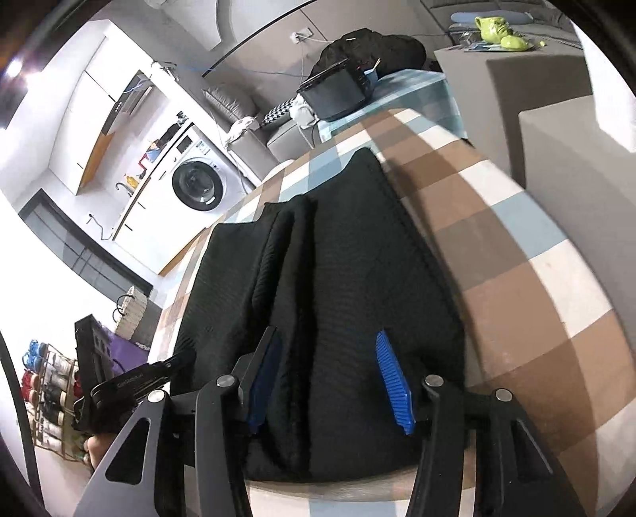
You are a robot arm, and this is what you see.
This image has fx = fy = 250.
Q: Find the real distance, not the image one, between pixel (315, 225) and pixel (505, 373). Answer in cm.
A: 23.0 cm
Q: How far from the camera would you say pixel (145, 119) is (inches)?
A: 68.5 in
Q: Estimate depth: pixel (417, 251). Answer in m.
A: 0.172 m
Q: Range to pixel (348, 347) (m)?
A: 0.156 m
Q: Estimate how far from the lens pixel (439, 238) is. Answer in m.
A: 0.180 m
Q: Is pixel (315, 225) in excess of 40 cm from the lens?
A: no
